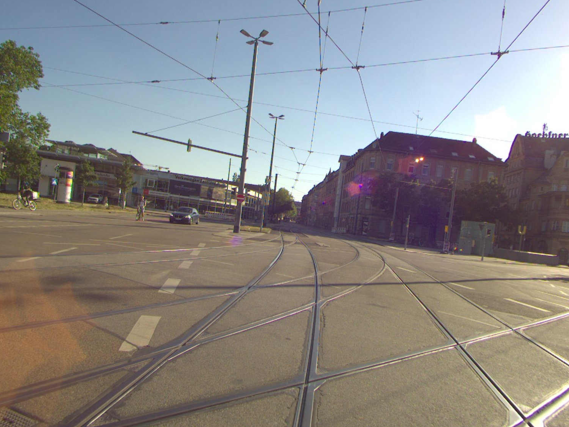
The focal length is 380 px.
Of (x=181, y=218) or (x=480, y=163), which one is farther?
(x=480, y=163)

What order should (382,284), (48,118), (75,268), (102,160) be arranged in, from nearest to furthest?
(75,268) < (382,284) < (48,118) < (102,160)

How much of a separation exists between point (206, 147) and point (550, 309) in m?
22.4

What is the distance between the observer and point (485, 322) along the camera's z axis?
7175mm

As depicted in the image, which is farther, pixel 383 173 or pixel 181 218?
pixel 383 173

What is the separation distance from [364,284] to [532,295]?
21.4 ft

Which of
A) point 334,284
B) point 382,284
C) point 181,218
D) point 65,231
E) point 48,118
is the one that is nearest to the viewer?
point 334,284

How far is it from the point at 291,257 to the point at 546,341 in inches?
380

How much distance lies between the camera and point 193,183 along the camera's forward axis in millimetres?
75009

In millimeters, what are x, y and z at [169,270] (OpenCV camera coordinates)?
(-2617, 1237, 8466)

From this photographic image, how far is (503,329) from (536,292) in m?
8.39

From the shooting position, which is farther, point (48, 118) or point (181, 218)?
point (48, 118)

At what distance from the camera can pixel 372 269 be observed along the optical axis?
46.9 feet

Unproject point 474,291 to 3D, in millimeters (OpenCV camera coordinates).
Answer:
(5830, 2312, 11530)

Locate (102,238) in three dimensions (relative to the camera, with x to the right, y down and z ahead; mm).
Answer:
(-6283, 841, 12886)

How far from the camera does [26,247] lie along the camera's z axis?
29.3 ft

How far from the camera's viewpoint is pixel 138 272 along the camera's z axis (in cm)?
770

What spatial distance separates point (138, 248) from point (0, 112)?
37201mm

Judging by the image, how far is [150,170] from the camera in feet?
234

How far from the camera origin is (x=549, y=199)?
71613mm

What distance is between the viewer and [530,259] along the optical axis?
158ft

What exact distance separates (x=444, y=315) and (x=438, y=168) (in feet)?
218

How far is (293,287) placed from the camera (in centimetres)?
828
